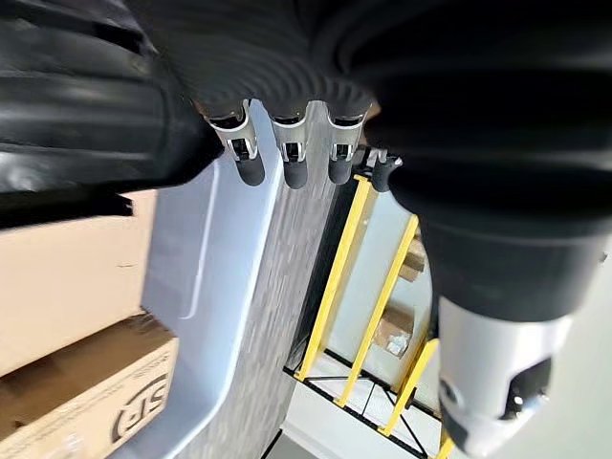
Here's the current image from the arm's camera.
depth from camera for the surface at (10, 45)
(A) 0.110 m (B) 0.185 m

(B) 0.185 m

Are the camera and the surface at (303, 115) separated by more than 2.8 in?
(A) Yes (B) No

(A) Yes

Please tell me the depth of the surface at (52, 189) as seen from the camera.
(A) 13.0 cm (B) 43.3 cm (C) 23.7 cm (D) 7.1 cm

(C) 23.7 cm

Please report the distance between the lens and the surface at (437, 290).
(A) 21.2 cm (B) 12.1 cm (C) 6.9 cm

(C) 6.9 cm

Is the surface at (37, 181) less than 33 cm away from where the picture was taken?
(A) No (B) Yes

(B) Yes

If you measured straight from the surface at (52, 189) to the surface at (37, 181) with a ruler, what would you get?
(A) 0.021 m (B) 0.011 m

(B) 0.011 m

